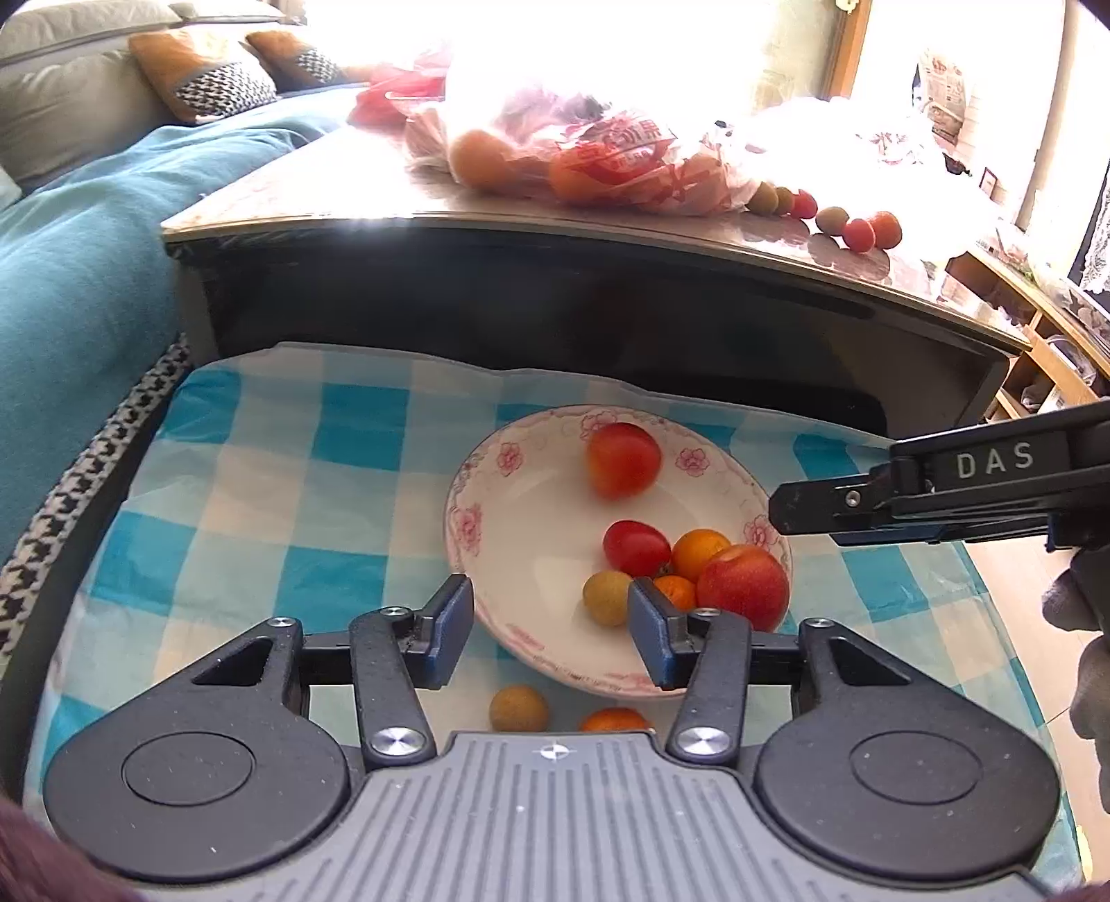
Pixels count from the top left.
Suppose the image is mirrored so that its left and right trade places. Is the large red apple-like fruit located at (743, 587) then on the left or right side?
Left.
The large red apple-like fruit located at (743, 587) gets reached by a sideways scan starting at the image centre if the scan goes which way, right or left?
Right.
